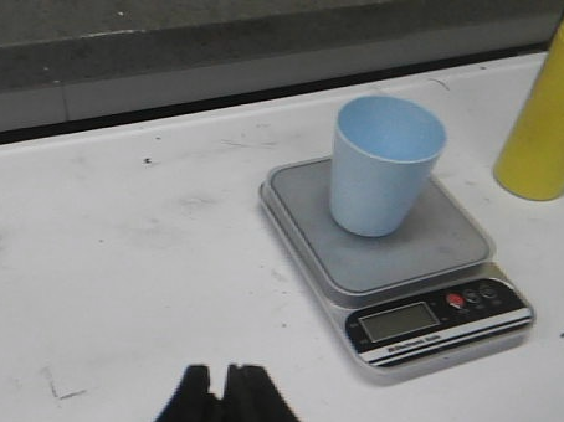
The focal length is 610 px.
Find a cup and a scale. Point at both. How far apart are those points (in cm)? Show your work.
Cup: pixel (389, 142), depth ≈ 45.0 cm
Scale: pixel (418, 298), depth ≈ 44.5 cm
Offset across the image ≈ 11.7 cm
Depth offset = 45.0 - 44.5 = 0.5 cm
Distance = √(offset across the image² + depth offset²) = √(11.7² + 0.5²) = 11.7 cm
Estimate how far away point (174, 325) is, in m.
0.44
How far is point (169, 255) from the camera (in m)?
0.49
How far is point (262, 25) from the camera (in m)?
0.57
